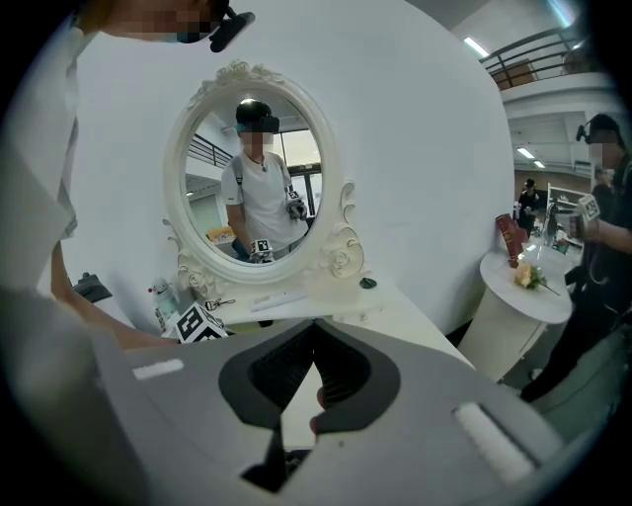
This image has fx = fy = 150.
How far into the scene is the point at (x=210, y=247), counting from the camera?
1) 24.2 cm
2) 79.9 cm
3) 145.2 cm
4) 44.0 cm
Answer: 4) 44.0 cm
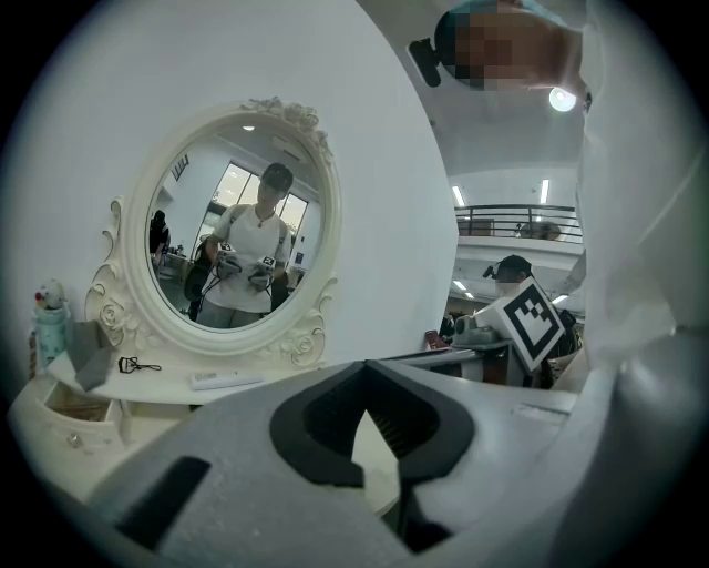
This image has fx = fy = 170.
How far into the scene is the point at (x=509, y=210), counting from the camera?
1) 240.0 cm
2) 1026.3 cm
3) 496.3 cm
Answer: 1) 240.0 cm
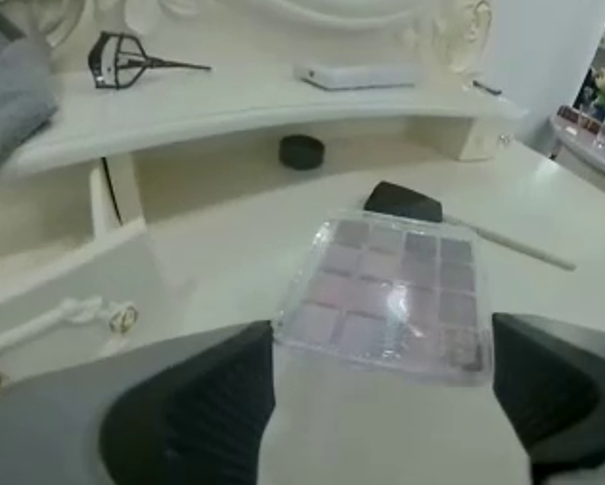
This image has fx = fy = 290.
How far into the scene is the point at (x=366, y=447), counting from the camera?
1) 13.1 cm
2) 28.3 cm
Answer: 1) 13.1 cm
